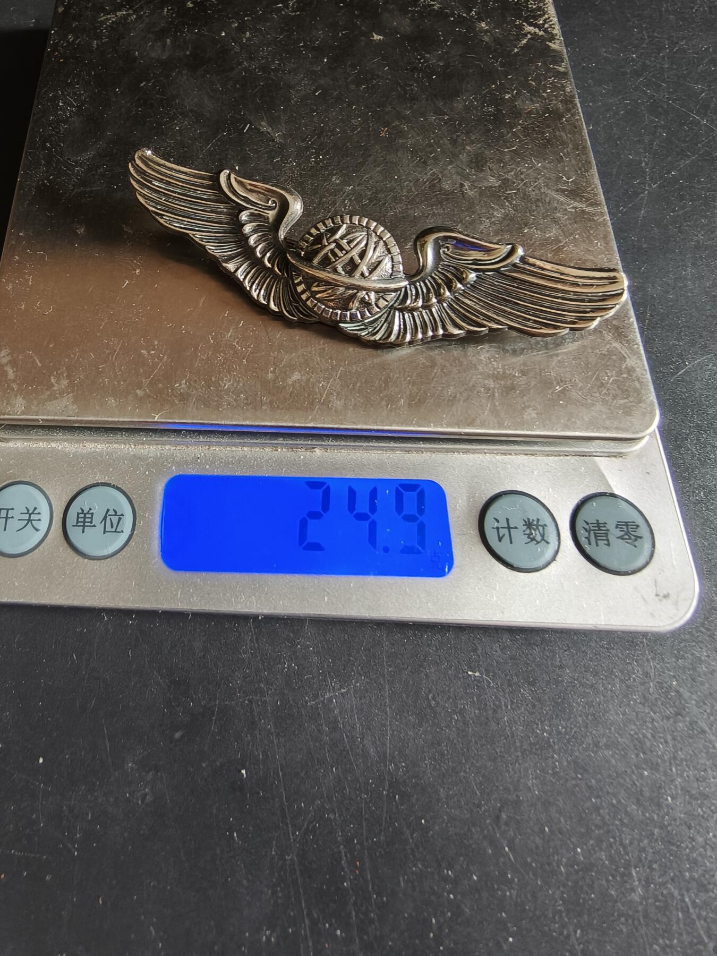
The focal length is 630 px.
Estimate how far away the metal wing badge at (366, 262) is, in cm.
9.6
